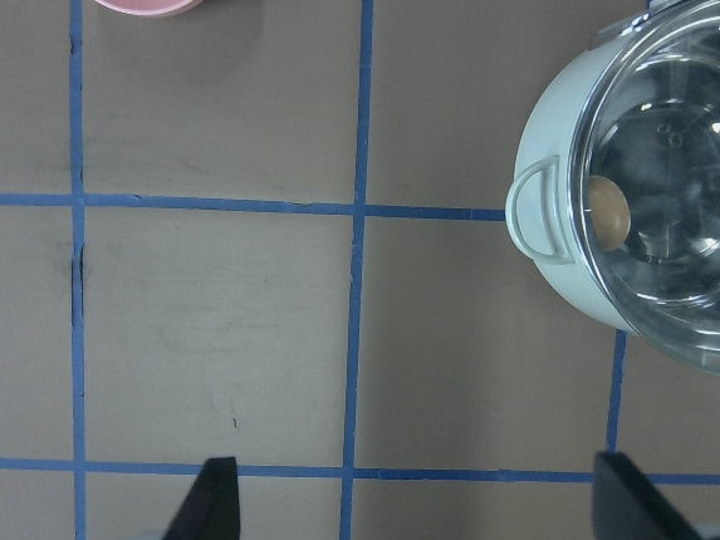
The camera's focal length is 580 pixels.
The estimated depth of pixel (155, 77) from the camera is 19 in.
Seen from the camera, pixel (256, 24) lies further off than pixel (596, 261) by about 4 in.
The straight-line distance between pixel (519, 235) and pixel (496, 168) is 5 in.
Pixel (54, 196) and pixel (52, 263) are 2 in apart.
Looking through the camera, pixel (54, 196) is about 20 in away.
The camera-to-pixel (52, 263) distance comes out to 20 in.
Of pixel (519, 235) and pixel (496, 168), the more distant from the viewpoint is pixel (496, 168).
